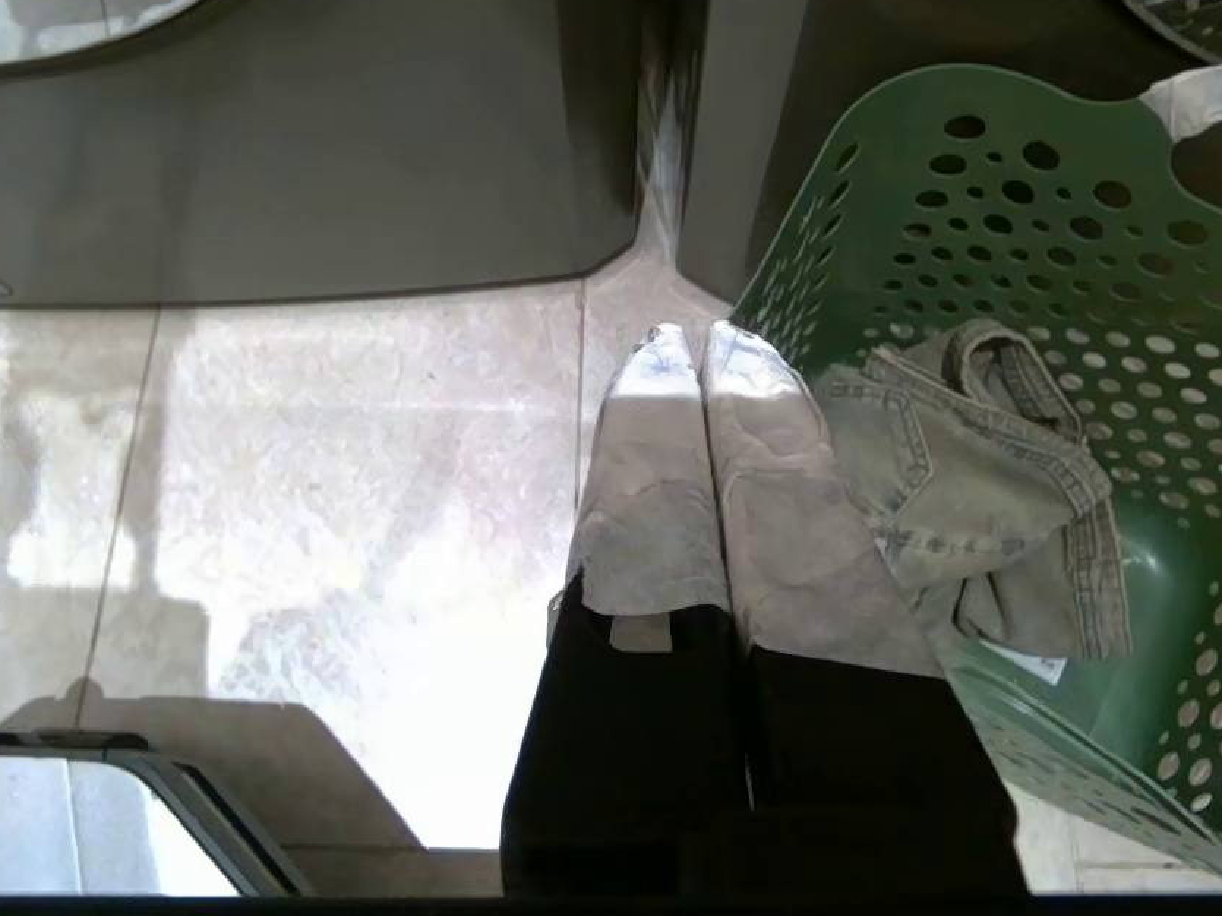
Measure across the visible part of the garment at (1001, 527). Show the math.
Physical size ≈ 21.8 cm
Edge pixels: (913, 348), (1064, 655)
Size in the image = √((1064 - 913)² + (655 - 348)²) = 342 px
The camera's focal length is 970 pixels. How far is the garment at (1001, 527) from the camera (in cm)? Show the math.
Distance from the camera = focal length · physical size / size in the image = 970 · 21.8 / 342 = 61.8 cm
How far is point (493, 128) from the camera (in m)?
0.56
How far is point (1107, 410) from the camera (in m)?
0.62
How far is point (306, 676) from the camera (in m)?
0.65
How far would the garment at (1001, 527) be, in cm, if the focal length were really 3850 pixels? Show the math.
Distance from the camera = focal length · physical size / size in the image = 3850 · 21.8 / 342 = 245.4 cm
